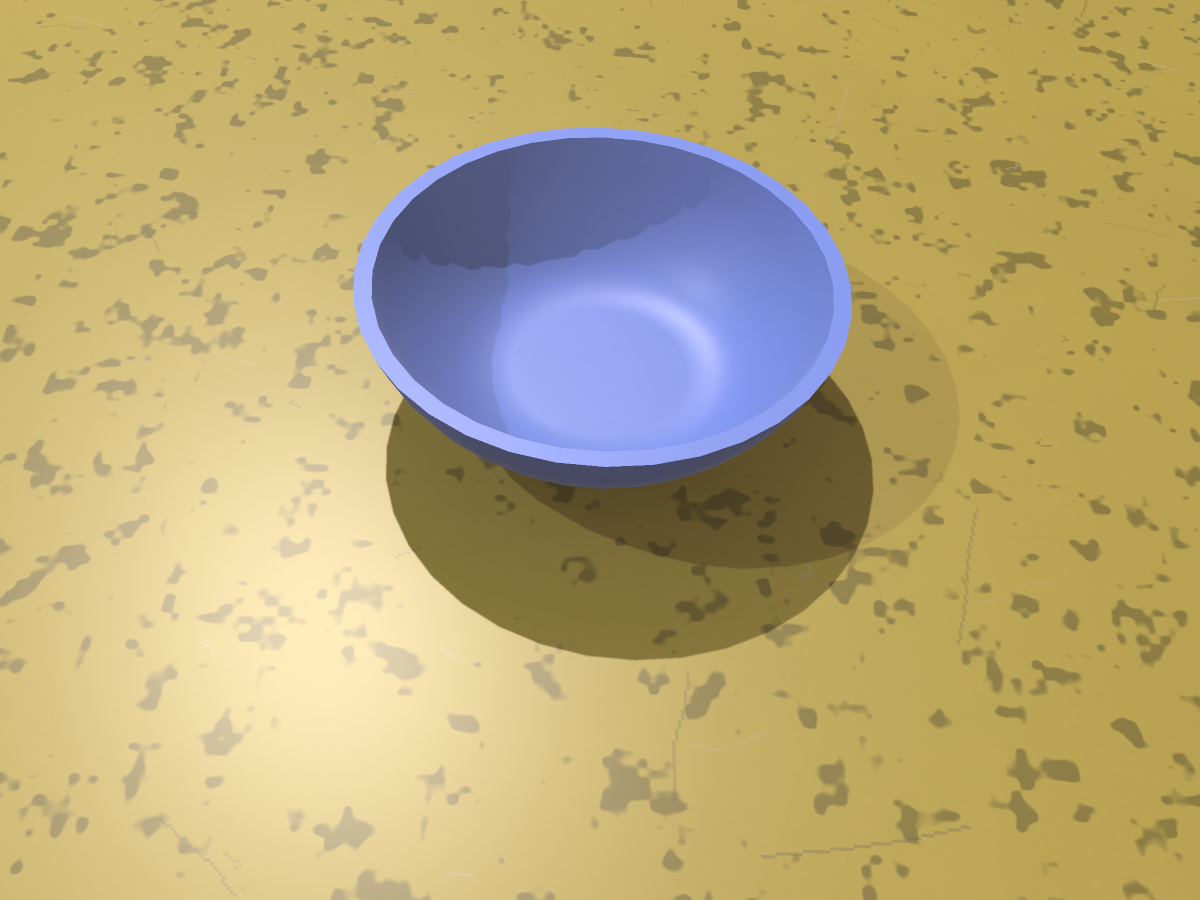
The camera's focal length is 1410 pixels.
1. how far between the bowl near (602,304) and the spot at pixel (677,362)
(in metres) Reply in plain English.
Between the bowl near (602,304) and the spot at pixel (677,362), the distance is 0.020 m.
2. Which has more distance from the camera: the spot at pixel (768,446) or the spot at pixel (314,7)? Reply in plain English.
Looking at the spot at pixel (314,7) and the spot at pixel (768,446), the one further back is the spot at pixel (314,7).
3. When you look at this picture and think about how far things are from the camera, which would you say is nearer, the spot at pixel (415,103) or the bowl near (602,304)? Reply in plain English.
From the camera's viewpoint, the closer of the spot at pixel (415,103) and the bowl near (602,304) is the bowl near (602,304).
4. What's nearer the camera in this picture, the spot at pixel (677,362) or the spot at pixel (743,437)? Reply in plain English.
Looking at the spot at pixel (677,362) and the spot at pixel (743,437), the camera sits closer to the spot at pixel (743,437).
5. The spot at pixel (415,103) is how far from the spot at pixel (768,446), in metres? Reply in plain English.
Going straight from the spot at pixel (768,446) to the spot at pixel (415,103) covers 0.120 m.
6. So how far is the spot at pixel (743,437) from the spot at pixel (314,7), in metres? Reply in plain English.
The spot at pixel (743,437) and the spot at pixel (314,7) are 0.181 m apart.
